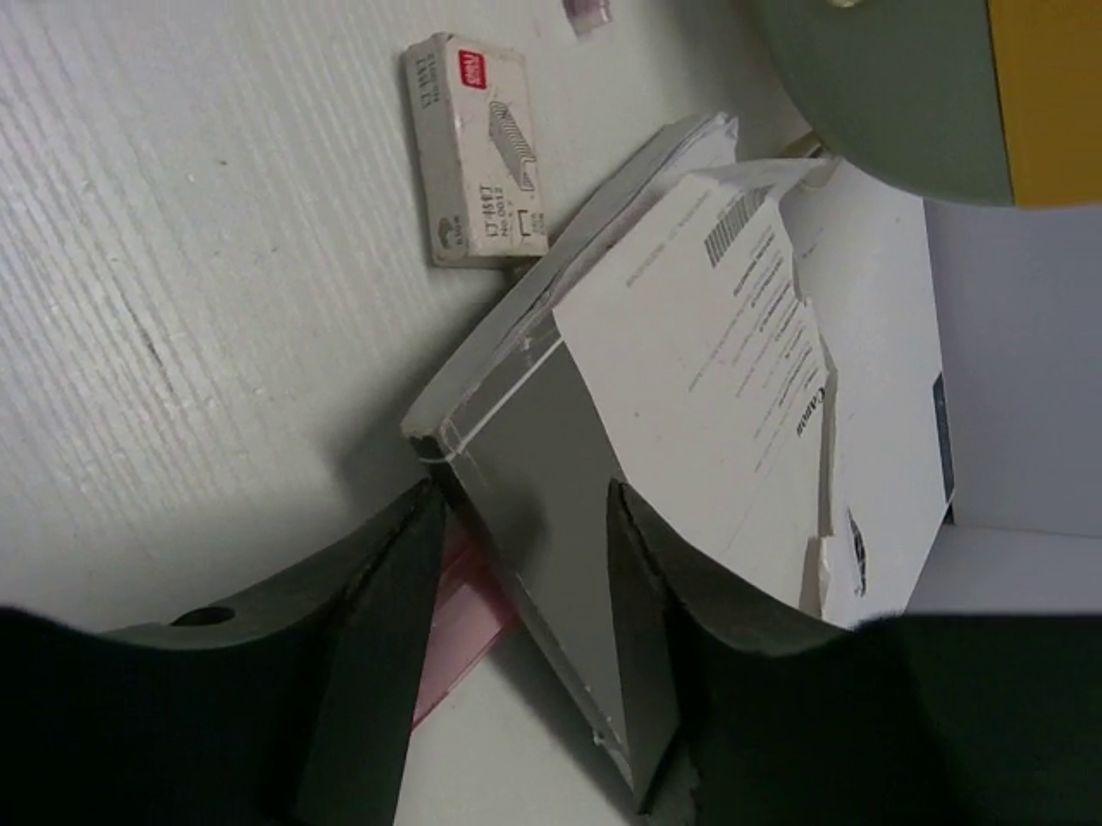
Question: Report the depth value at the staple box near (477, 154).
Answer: about 16.7 cm

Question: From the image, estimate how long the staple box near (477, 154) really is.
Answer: about 5.5 cm

